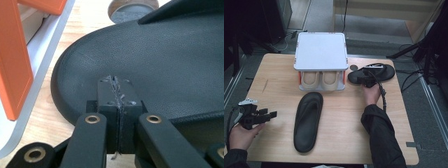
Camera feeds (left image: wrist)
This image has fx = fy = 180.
Prompt: Tell me: the point at (122, 83) or the round grey plug at (133, 3), which is nearer the camera?
Response: the point at (122, 83)

Prompt: Would you say the point at (146, 4) is behind the point at (38, 44), depth-wise, from the camera's view? (Y/N)
Response: Y

Prompt: What's the depth of the point at (60, 47) in this frame? I need it in millimetres.
Response: 171mm

Prompt: Depth to the point at (2, 90), please. I need it in millimetres.
Response: 115mm

Prompt: Estimate depth: the point at (61, 139). I need it in millimetres.
Response: 132mm

